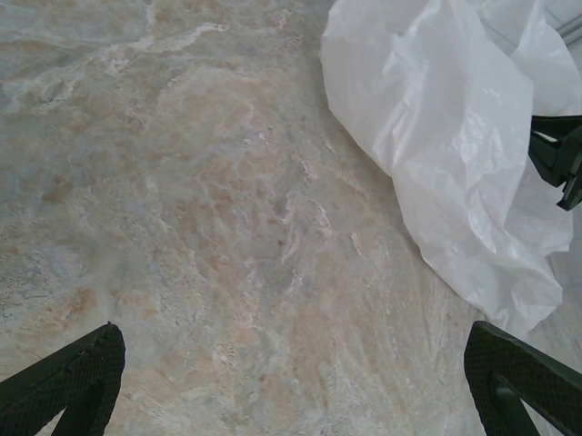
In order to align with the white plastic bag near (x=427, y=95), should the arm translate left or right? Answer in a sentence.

Relative to the end effector, the white plastic bag near (x=427, y=95) falls on the right.

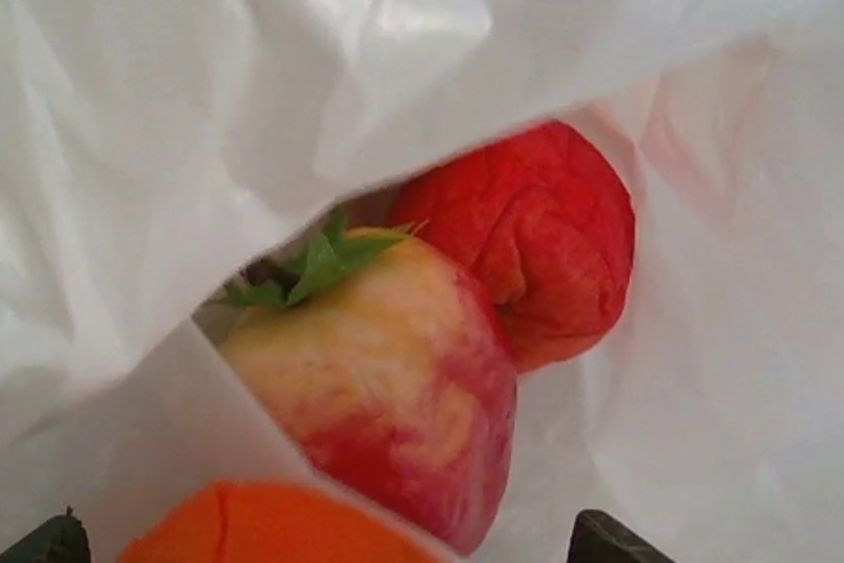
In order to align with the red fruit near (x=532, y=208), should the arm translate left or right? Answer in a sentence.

Relative to the end effector, the red fruit near (x=532, y=208) falls on the right.

